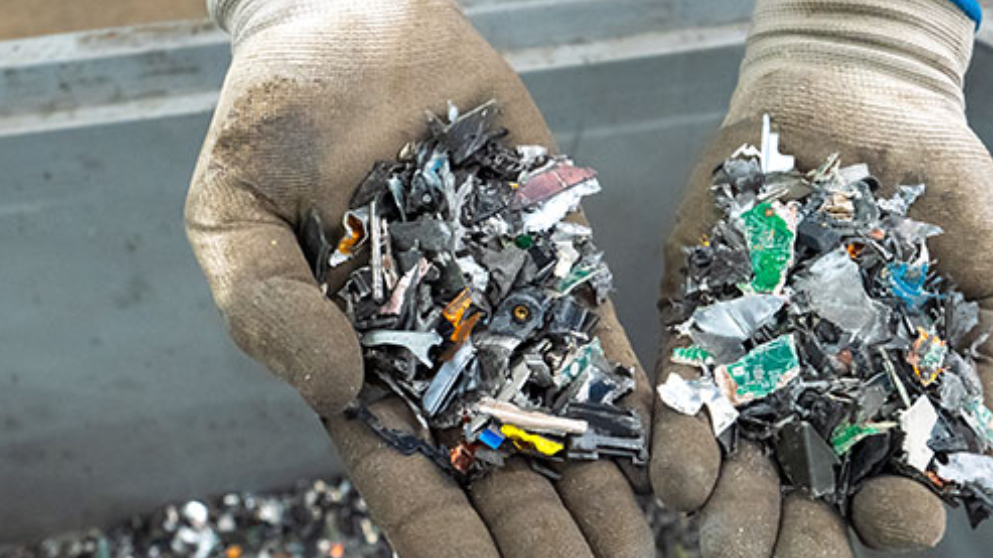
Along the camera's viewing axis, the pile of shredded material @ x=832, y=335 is 44.2 cm out.
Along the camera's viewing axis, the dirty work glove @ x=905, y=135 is 46.5 cm out.
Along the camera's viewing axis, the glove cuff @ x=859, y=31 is 47.9 cm out.
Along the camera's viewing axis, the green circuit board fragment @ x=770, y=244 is 44.9 cm out.
